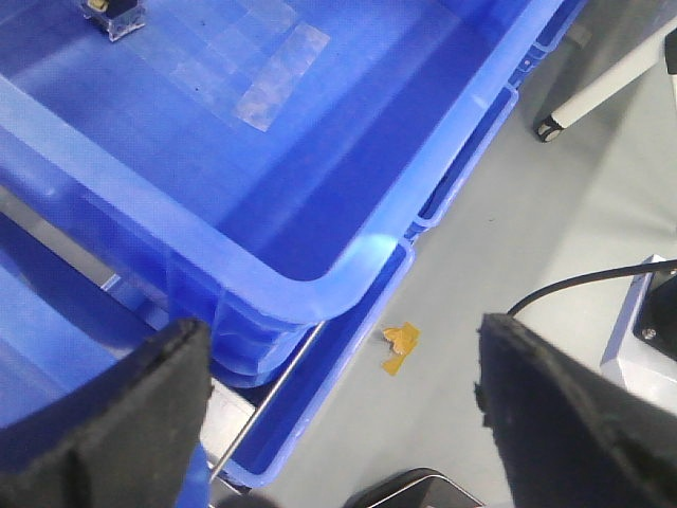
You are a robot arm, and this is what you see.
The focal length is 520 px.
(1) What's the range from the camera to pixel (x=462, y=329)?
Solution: Pixel (x=462, y=329) sits about 137.3 cm away.
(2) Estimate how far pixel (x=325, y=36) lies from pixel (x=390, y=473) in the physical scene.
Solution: Best guess: 97.2 cm.
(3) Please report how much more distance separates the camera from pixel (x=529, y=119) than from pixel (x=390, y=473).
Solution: It's 68.7 cm farther away.
